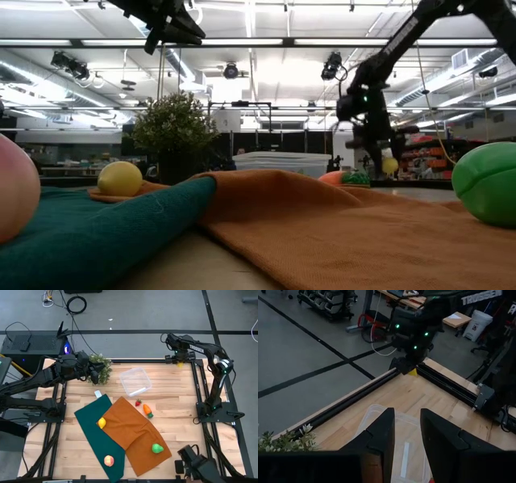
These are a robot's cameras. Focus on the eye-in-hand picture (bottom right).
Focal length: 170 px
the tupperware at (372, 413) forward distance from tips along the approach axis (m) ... 0.306
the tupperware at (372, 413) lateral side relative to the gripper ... left
